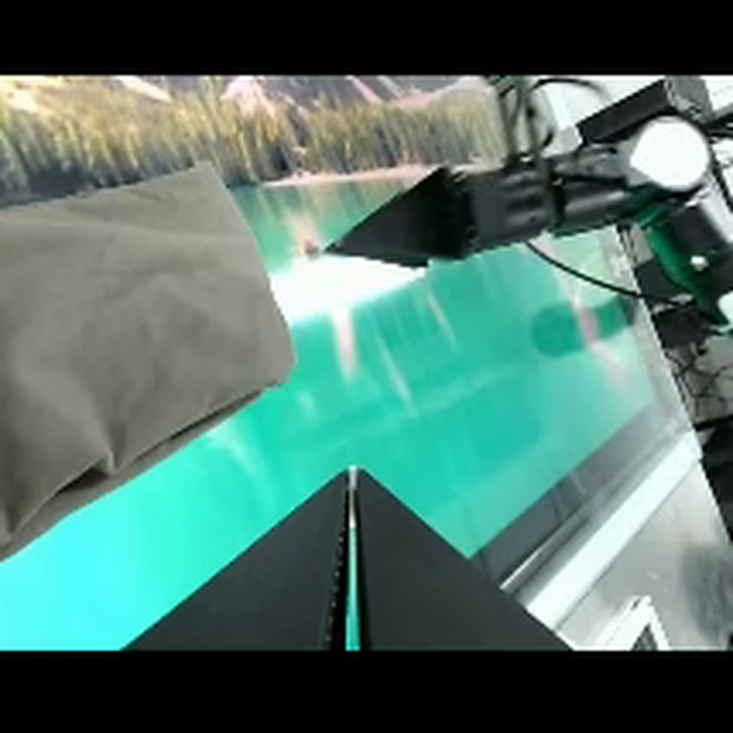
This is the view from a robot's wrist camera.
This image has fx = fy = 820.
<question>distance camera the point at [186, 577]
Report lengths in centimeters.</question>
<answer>54.0cm</answer>
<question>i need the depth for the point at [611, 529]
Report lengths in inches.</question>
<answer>38.7in</answer>
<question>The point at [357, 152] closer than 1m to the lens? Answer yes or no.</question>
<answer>Yes</answer>
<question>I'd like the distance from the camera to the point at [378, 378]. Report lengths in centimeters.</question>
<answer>75.3cm</answer>
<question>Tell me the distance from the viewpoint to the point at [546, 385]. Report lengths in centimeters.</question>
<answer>98.3cm</answer>
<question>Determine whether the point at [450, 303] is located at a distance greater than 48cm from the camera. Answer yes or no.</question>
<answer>Yes</answer>
